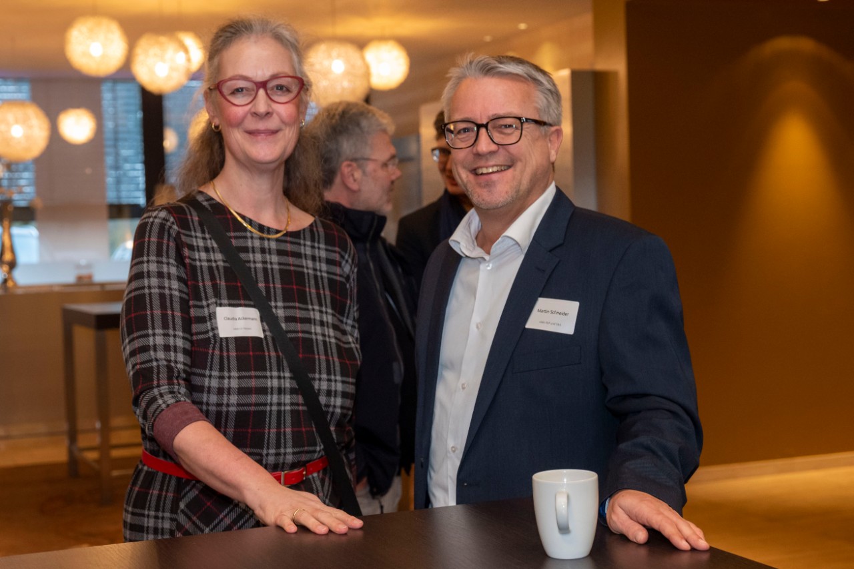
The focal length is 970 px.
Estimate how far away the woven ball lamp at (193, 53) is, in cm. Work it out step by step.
Edge pixels: (179, 31), (197, 71)
True size ≈ 31.7 cm
Size in pixels = √((197 - 179)² + (71 - 31)²) = 44 px
Distance = focal length × true size / size in pixels = 970 × 31.7 / 44 = 698.8 cm
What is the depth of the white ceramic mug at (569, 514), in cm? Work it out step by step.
Edge pixels: (565, 469), (565, 559)
True size ≈ 10.9 cm
Size in pixels = 559 - 469 = 90 px
Distance = focal length × true size / size in pixels = 970 × 10.9 / 90 = 117.5 cm
